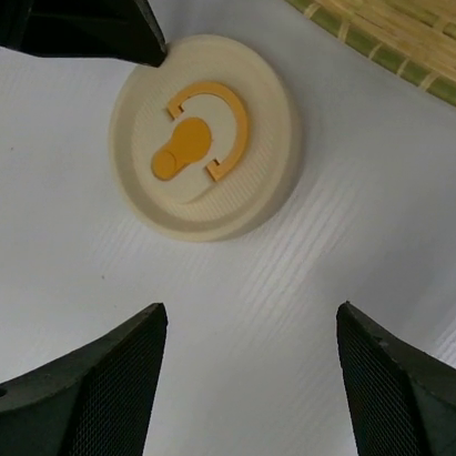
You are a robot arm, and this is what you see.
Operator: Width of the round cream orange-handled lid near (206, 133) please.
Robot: 11.1cm
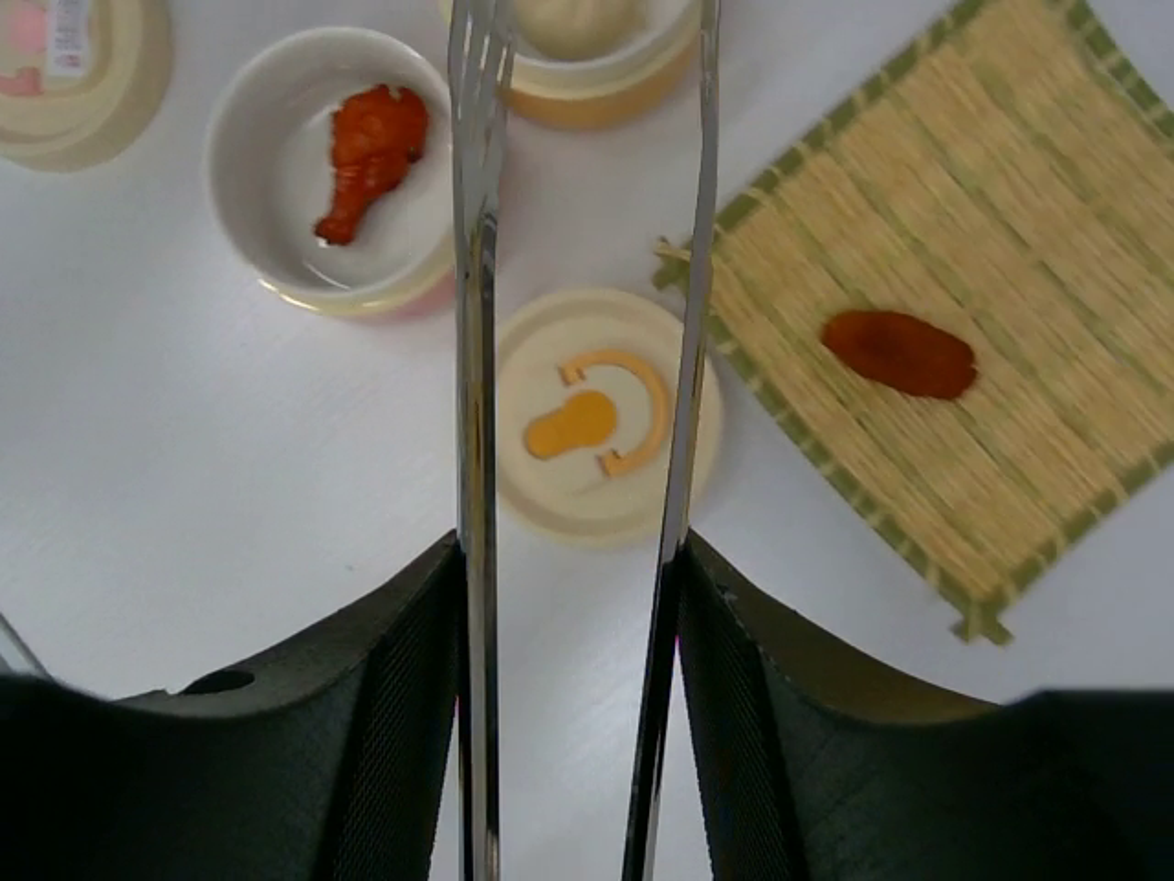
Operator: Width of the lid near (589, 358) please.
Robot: 7.7cm
